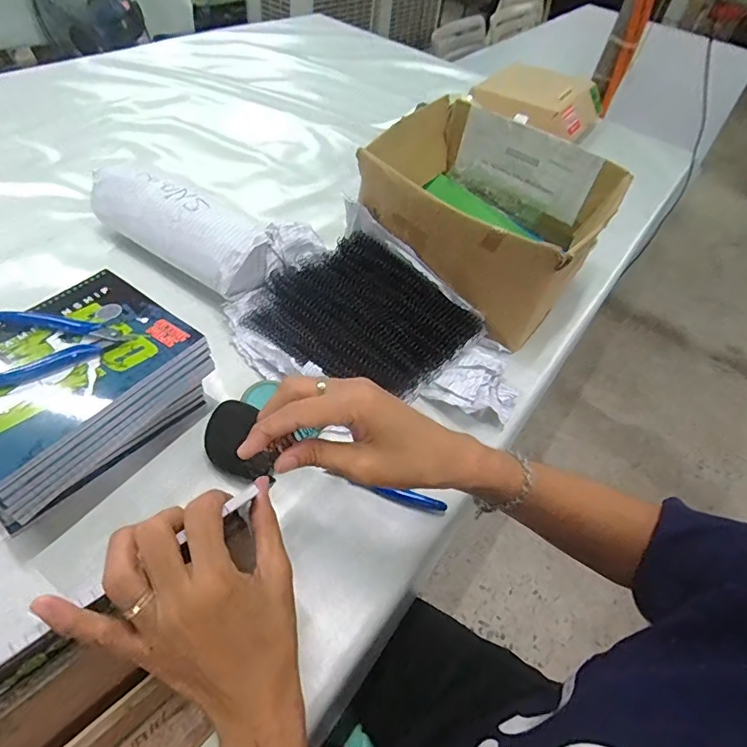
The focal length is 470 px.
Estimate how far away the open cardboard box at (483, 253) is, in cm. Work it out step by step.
Opposite edges: (359, 148), (565, 291)
Real span: about 36.2 cm
Apparent span = sqrt((565 - 359)^2 + (291 - 148)^2) = 251 px
Distance from the camera = focal length * real span / apparent span = 470 * 36.2 / 251 = 67.8 cm
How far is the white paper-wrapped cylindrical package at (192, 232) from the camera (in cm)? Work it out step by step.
Opposite edges: (95, 173), (267, 275)
Real span: about 26.8 cm
Apparent span = sqrt((267 - 95)^2 + (275 - 173)^2) = 200 px
Distance from the camera = focal length * real span / apparent span = 470 * 26.8 / 200 = 63.0 cm
